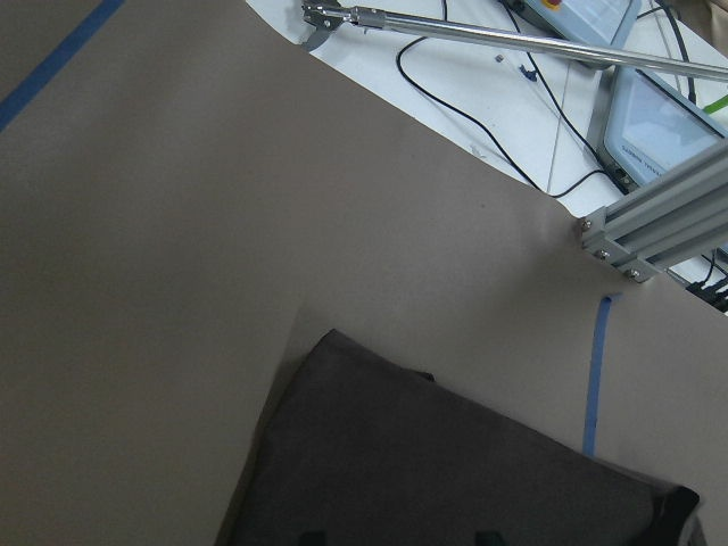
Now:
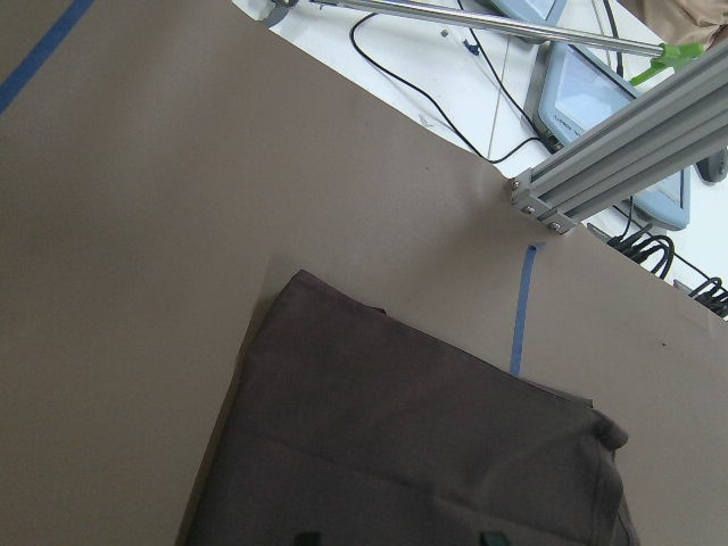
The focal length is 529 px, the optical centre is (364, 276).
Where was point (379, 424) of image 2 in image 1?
[424, 522]
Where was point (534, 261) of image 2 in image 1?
[609, 314]
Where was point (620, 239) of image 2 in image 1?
[701, 285]
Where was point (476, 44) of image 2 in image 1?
[533, 70]
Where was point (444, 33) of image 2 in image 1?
[498, 58]
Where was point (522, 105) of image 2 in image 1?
[585, 134]
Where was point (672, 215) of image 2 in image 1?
out of view
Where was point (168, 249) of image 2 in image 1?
[177, 302]
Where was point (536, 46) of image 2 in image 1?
[599, 71]
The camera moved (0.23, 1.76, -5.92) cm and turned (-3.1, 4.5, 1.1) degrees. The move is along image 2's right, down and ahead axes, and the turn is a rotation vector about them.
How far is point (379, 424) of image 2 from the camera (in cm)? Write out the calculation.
Same point in image 1: (424, 522)
Lens distortion: small
Without the rotation = (424, 522) rotated by (3.1, -4.5, -1.1) degrees = (386, 486)
Disparity in y = 486 - 424 = 62 px
Pixels from centre = 486 - 276 = 210 px
Depth = (focal length * move down - pixels from centre * move ahead) / disparity = (529 * 1.76 - 210 * (-5.92)) / 62 = (931.04 - (-1243.2)) / 62 = 2174.24 / 62 = 35.1 cm
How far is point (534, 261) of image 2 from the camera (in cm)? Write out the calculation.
Same point in image 1: (609, 314)
Lens distortion: small
Without the rotation = (609, 314) rotated by (3.1, -4.5, -1.1) degrees = (560, 280)
Disparity in x = 560 - 534 = 26 px
Pixels from centre = 560 - 364 = 196 px
Depth = (focal length * move right - pixels from centre * move ahead) / disparity = (529 * 0.23 - 196 * (-5.92)) / 26 = (121.67 - (-1160.32)) / 26 = 1281.99 / 26 = 49.3 cm
